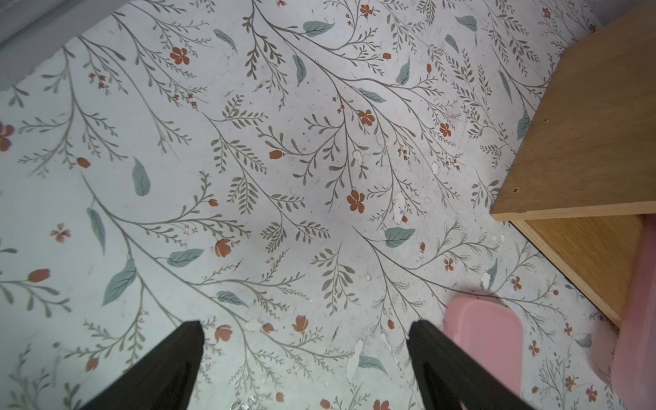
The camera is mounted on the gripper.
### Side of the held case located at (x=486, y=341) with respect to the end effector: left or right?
Right

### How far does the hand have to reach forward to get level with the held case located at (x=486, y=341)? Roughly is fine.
~0.07 meters

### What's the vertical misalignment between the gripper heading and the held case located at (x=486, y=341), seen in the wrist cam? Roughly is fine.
Down 0.11 meters

